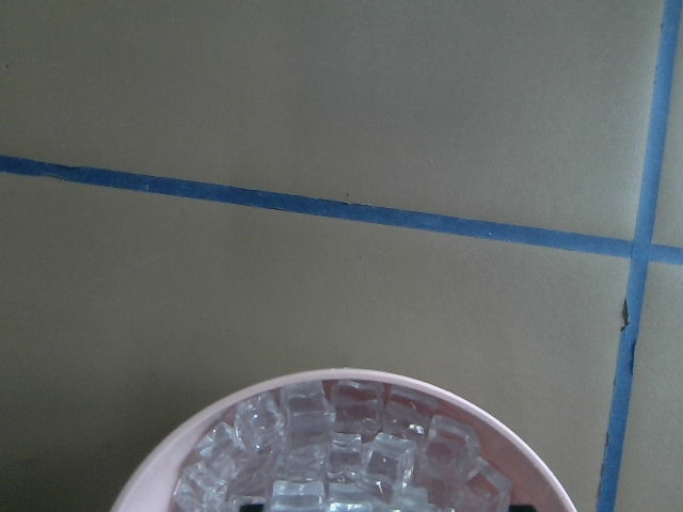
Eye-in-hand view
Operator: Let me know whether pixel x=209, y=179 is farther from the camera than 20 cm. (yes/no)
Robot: Yes
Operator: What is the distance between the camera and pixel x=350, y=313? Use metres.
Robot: 0.290 m
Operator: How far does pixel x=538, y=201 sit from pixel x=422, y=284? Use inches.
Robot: 3.3 in
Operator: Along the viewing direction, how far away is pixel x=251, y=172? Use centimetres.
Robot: 29.1 cm
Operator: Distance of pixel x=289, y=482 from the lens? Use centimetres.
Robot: 23.5 cm
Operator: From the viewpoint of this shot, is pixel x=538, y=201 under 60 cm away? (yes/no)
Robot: Yes
